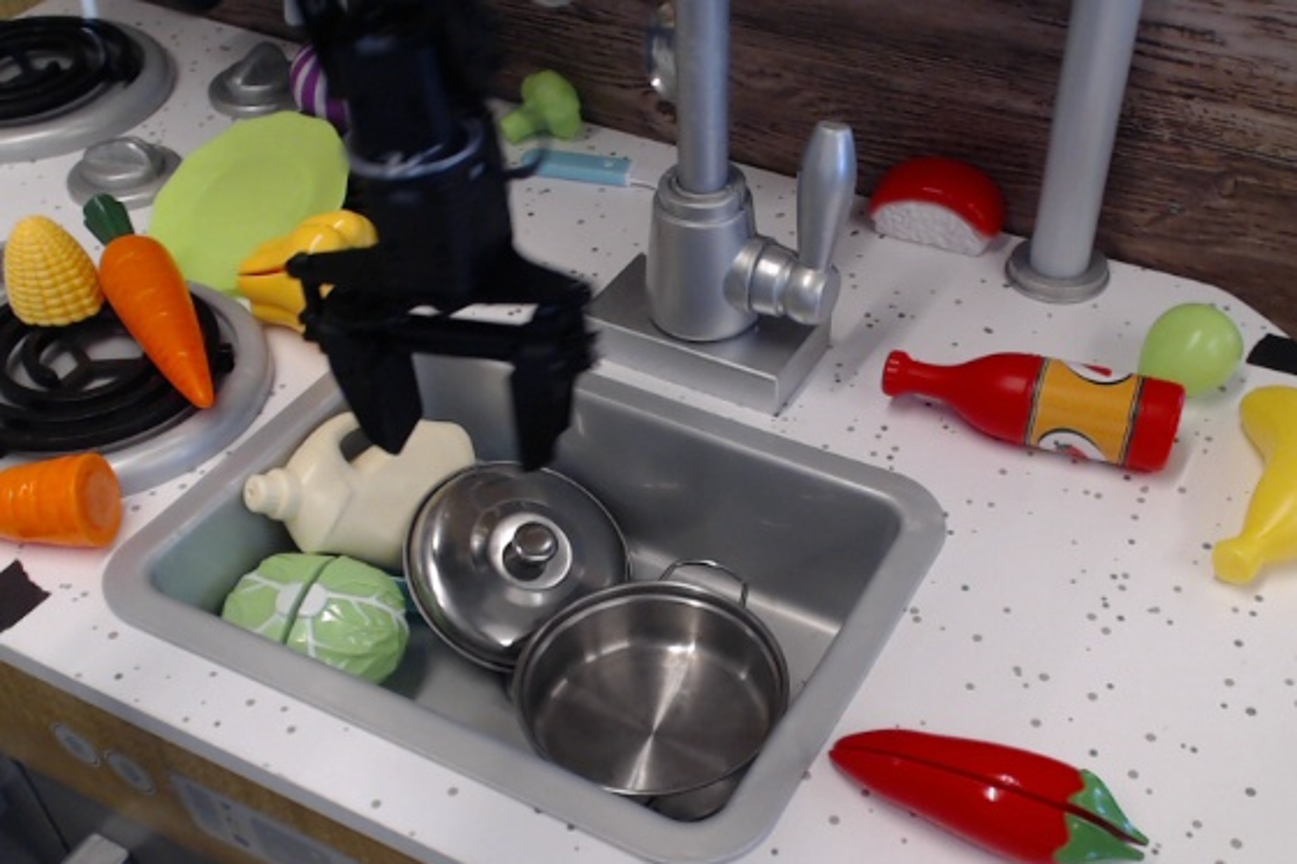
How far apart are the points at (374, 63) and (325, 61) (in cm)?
1.9
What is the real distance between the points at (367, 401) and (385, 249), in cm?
6.0
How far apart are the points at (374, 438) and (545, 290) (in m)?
0.090
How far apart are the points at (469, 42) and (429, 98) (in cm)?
1.9
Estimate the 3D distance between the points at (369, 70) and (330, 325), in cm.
9.1
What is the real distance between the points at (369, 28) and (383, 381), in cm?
12.3
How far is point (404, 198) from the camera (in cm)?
41.3
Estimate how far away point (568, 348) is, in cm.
44.4
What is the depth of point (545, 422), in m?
0.455
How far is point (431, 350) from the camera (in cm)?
45.8
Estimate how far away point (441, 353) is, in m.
0.457
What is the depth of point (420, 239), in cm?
42.2
